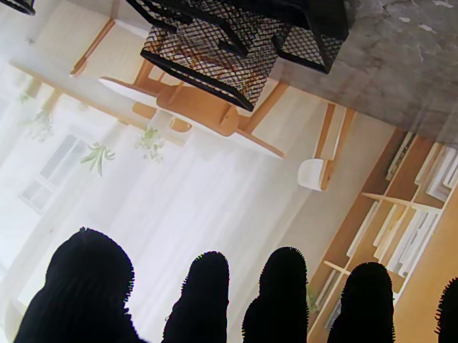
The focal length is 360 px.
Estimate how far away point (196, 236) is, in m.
0.550
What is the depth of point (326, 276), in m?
0.495
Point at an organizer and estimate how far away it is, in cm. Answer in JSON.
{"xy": [238, 33], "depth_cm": 28.4}
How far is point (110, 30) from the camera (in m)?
0.715
